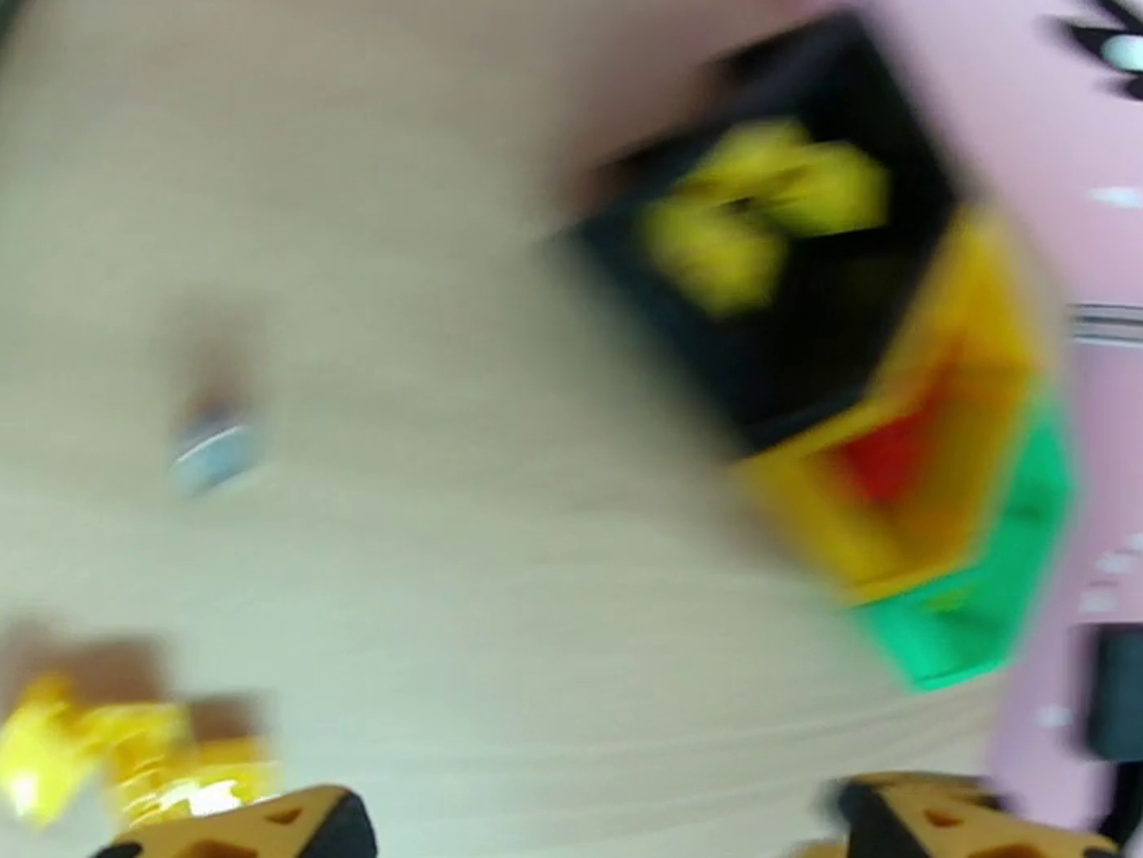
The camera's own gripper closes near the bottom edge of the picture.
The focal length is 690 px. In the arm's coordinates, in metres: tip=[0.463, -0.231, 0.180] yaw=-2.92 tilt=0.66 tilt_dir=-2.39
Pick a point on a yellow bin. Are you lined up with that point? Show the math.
Yellow bin: at (993, 308)
Spot straight below the gripper: (342, 564)
Gap right in the picture ≈ 0.319 m
Gap up in the picture ≈ 0.112 m
Picture right, in the arm's axes = (cos(yaw), sin(yaw)) = (cos(-2.92), sin(-2.92)) = (-0.976, -0.220)
Picture up, in the arm's axes = (-sin(yaw), cos(yaw)) = (0.220, -0.976)
Move = gap right · picture right + gap up · picture up = 0.319 · (-0.976, -0.220) + 0.112 · (0.220, -0.976) = (-0.287, -0.179) m
Target = tip + move = (0.463, -0.231) + (-0.287, -0.179) = (0.176, -0.410) m
Length of the move = √((-0.287)² + (-0.179)²) = 0.338 m
Lined up (within 0.02 m)? 0.338 ≥ 0.02, so no
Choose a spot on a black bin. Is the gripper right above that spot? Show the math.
Black bin: at (829, 343)
Spot straight below the gripper: (342, 564)
Gap right in the picture ≈ 0.188 m
Gap up in the picture ≈ 0.081 m
Picture right, in the arm's axes = (cos(yaw), sin(yaw)) = (cos(-2.92), sin(-2.92)) = (-0.976, -0.220)
Picture up, in the arm's axes = (-sin(yaw), cos(yaw)) = (0.220, -0.976)
Move = gap right · picture right + gap up · picture up = 0.188 · (-0.976, -0.220) + 0.081 · (0.220, -0.976) = (-0.166, -0.120) m
Target = tip + move = (0.463, -0.231) + (-0.166, -0.120) = (0.297, -0.351) m
Length of the move = √((-0.166)² + (-0.120)²) = 0.205 m
Lined up (within 0.02 m)? 0.205 ≥ 0.02, so no
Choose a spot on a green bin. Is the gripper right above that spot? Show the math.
Green bin: at (962, 619)
Spot straight below the gripper: (342, 564)
Gap right in the picture ≈ 0.365 m
Gap up in the picture ≈ -0.085 m
Picture right, in the arm's axes = (cos(yaw), sin(yaw)) = (cos(-2.92), sin(-2.92)) = (-0.976, -0.220)
Picture up, in the arm's axes = (-sin(yaw), cos(yaw)) = (0.220, -0.976)
Move = gap right · picture right + gap up · picture up = 0.365 · (-0.976, -0.220) + (-0.085) · (0.220, -0.976) = (-0.375, 0.003) m
Target = tip + move = (0.463, -0.231) + (-0.375, 0.003) = (0.088, -0.228) m
Length of the move = √((-0.375)² + 0.003²) = 0.375 m
Lined up (within 0.02 m)? 0.375 ≥ 0.02, so no
